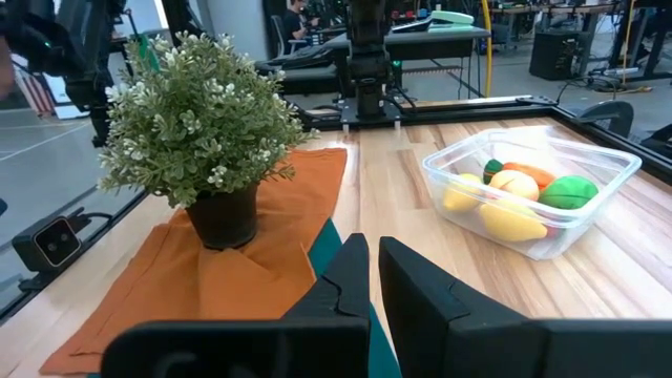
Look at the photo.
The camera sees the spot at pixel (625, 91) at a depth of 345.4 cm.
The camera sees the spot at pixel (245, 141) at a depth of 29.8 cm.
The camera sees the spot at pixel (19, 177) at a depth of 290.9 cm.
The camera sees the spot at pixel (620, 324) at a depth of 3.7 cm.
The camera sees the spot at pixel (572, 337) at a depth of 3.6 cm.
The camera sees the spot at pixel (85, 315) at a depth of 31.7 cm.
